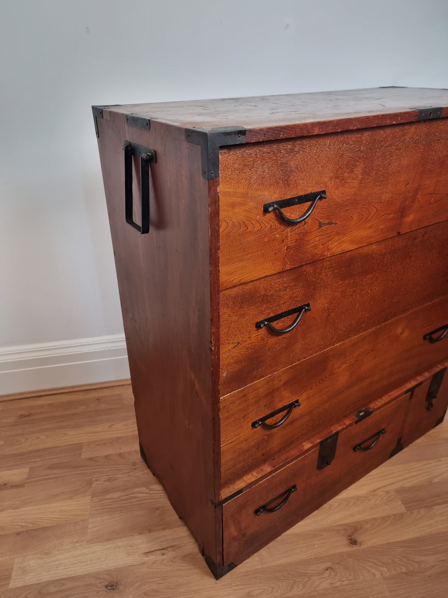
In reality, the black corner bracket on top edge near (x=214, y=145) is 8.0 centimeters wide.
From the look of it, the black corner bracket on top edge near (x=214, y=145) is 96.2 centimeters from the camera.
